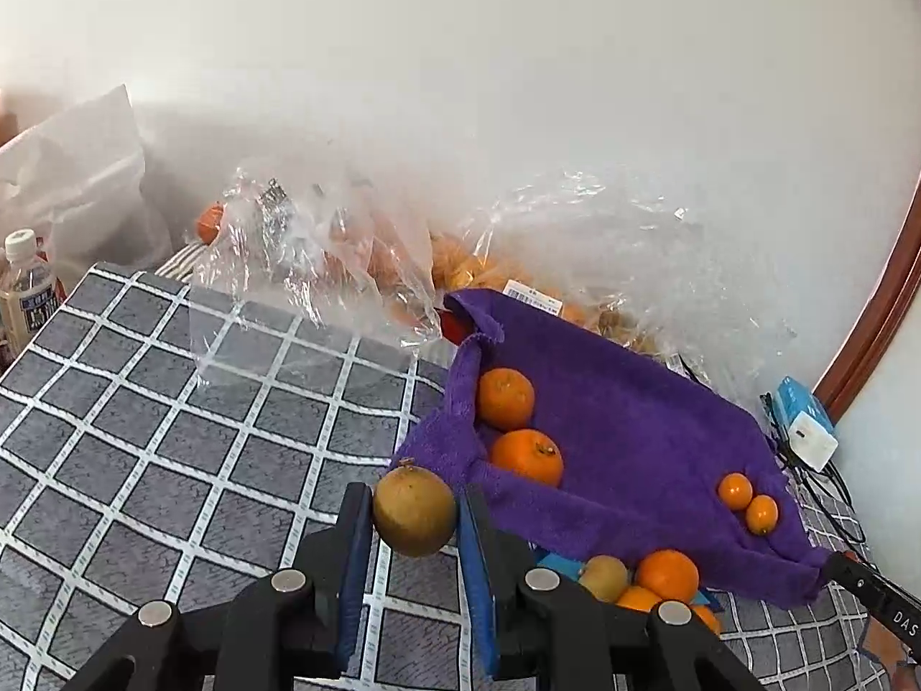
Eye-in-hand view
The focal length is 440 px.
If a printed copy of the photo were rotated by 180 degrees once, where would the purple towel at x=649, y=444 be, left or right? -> left
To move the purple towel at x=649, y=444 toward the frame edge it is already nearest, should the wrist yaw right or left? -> left
